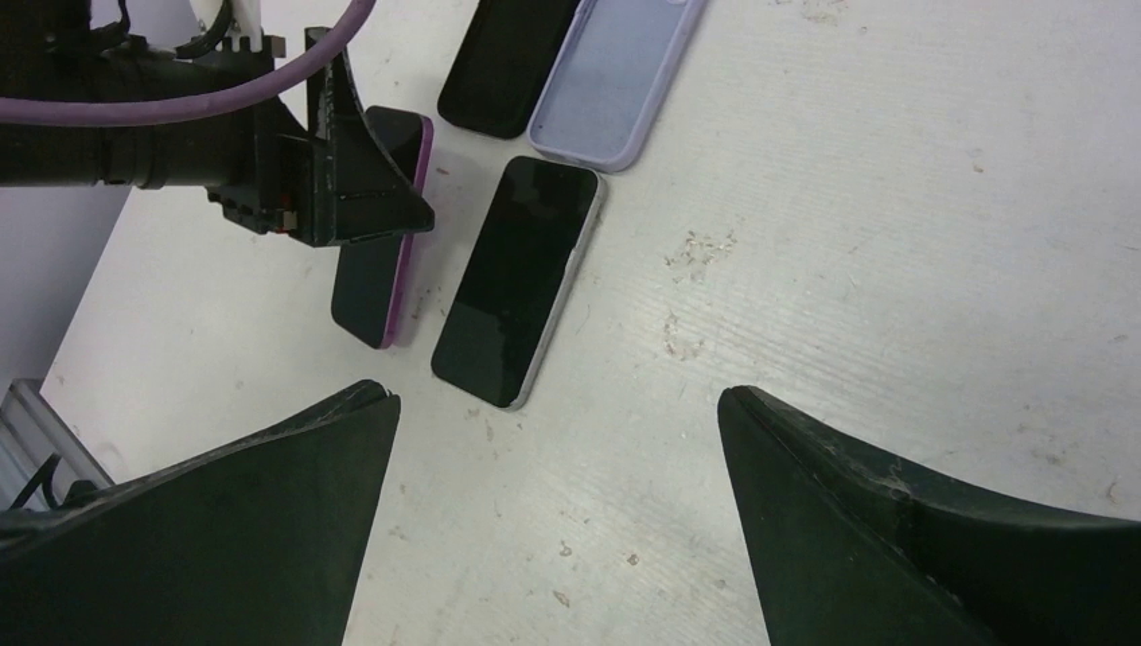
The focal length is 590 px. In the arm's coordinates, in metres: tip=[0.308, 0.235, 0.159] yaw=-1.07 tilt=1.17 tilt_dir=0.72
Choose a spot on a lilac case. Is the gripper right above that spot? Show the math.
Lilac case: at (627, 37)
Where the gripper would land: (705, 429)
Error right in the image ≈ -0.031 m
Error up in the image ≈ 0.233 m
Image right, in the arm's axes = (cos(yaw), sin(yaw)) = (cos(-1.07), sin(-1.07)) = (0.480, -0.877)
Image up, in the arm's axes = (-sin(yaw), cos(yaw)) = (0.877, 0.480)
Move = error right × image right + error up × image up = -0.031 × (0.480, -0.877) + 0.233 × (0.877, 0.480) = (0.189, 0.139) m
New position = tip + move = (0.308, 0.235) + (0.189, 0.139) = (0.497, 0.374) m
Distance to move = √(0.189² + 0.139²) = 0.235 m
Lined up (within 0.02 m)? 0.235 ≥ 0.02, so no
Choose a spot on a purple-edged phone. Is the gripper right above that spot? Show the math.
Purple-edged phone: at (374, 261)
Where the gripper would land: (705, 429)
Error right in the image ≈ -0.201 m
Error up in the image ≈ 0.111 m
Image right, in the arm's axes = (cos(yaw), sin(yaw)) = (cos(-1.07), sin(-1.07)) = (0.480, -0.877)
Image up, in the arm's axes = (-sin(yaw), cos(yaw)) = (0.877, 0.480)
Move = error right × image right + error up × image up = -0.201 × (0.480, -0.877) + 0.111 × (0.877, 0.480) = (0.001, 0.230) m
New position = tip + move = (0.308, 0.235) + (0.001, 0.230) = (0.309, 0.465) m
Distance to move = √(0.001² + 0.230²) = 0.230 m
Lined up (within 0.02 m)? 0.230 ≥ 0.02, so no
